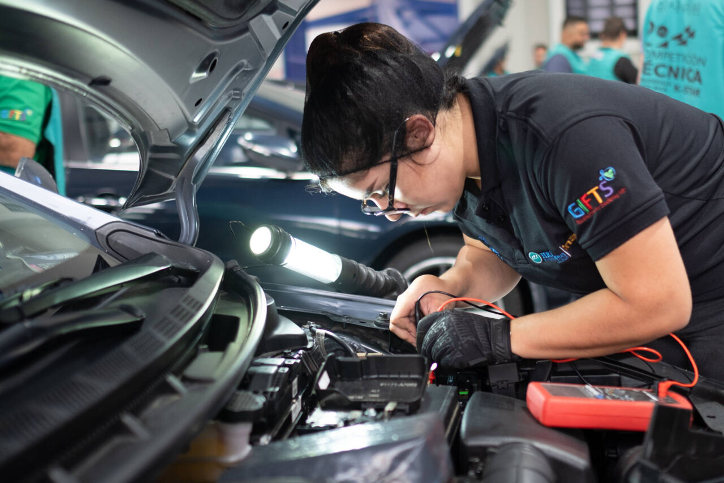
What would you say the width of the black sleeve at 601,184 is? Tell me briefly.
I'd say 15cm.
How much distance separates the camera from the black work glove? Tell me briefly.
Around 115cm.
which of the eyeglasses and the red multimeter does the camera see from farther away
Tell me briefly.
It would be the eyeglasses.
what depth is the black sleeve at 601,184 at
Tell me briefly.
It's roughly 103cm from the lens.
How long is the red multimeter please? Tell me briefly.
It's 19cm long.
